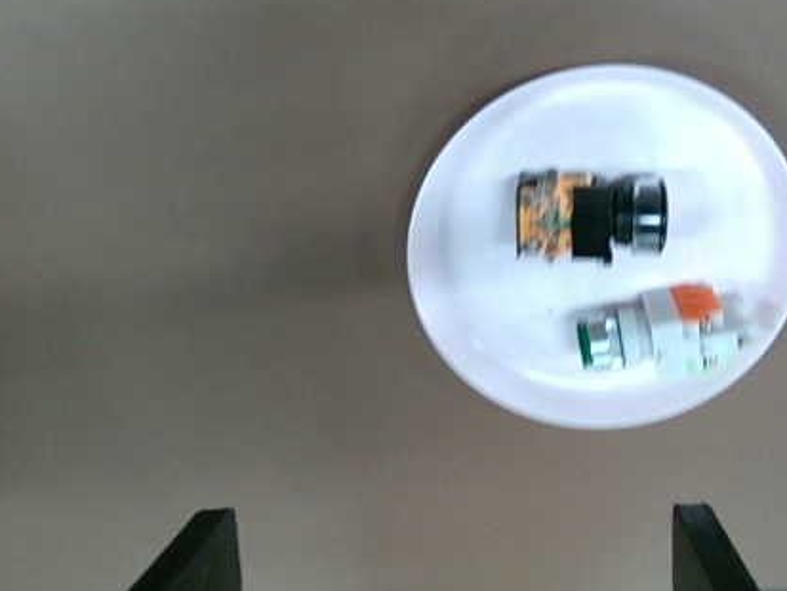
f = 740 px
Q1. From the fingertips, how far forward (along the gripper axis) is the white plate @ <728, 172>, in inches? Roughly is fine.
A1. 7 in or so.

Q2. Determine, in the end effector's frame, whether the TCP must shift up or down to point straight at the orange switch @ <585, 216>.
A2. It's up in the gripper's frame.

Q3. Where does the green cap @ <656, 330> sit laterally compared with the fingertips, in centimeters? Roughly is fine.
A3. 8 cm right.

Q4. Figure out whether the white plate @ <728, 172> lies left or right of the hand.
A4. Right, I think.

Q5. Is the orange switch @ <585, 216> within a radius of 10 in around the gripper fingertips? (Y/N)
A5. Y

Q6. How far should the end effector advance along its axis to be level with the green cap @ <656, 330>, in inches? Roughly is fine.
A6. Looks like 7 in.

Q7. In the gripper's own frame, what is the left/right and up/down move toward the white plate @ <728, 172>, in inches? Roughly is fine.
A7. It's 5 in right and 3 in up.

